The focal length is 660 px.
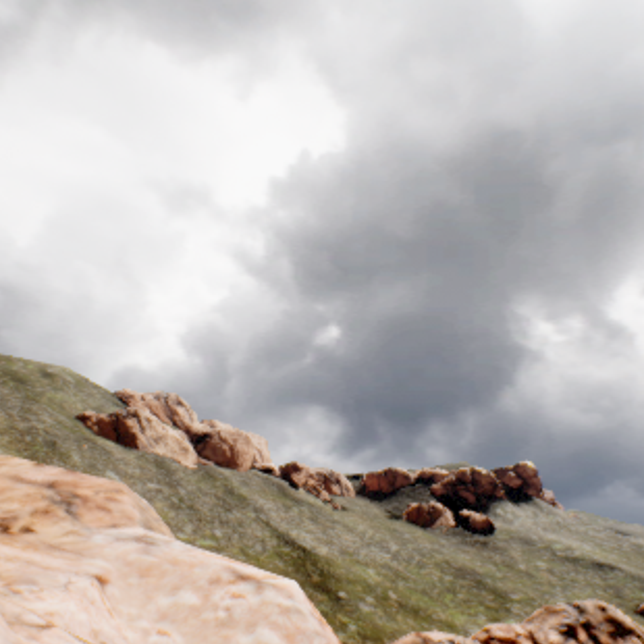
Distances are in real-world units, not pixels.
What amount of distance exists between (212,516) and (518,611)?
33.5 metres

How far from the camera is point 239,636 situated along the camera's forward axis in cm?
1754

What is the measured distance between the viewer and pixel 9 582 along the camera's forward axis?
53.3 feet

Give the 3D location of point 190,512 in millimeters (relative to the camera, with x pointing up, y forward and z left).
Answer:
(-21214, 74053, 14629)

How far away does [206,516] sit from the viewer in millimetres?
74310

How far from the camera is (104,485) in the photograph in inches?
996

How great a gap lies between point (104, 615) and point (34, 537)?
4.95 metres

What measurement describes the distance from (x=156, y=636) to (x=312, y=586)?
48.3m

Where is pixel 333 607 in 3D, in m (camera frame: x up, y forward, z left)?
(-25.03, 58.38, -1.00)

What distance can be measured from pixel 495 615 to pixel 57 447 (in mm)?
51751

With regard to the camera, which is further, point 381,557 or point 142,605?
point 381,557

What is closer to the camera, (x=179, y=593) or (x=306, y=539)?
(x=179, y=593)

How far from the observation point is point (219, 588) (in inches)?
757

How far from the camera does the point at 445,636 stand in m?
42.9

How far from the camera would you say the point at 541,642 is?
4842cm

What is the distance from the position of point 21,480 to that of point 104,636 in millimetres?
10290

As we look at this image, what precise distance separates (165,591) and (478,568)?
67.6 meters

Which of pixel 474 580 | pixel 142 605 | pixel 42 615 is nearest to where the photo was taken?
pixel 42 615

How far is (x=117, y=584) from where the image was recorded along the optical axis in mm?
18651

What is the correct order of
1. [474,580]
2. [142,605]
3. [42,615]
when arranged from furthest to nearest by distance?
1. [474,580]
2. [142,605]
3. [42,615]

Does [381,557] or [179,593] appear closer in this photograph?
[179,593]

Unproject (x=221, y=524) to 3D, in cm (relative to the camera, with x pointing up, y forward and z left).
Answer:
(-2231, 7313, 1103)

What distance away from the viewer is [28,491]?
2356 centimetres
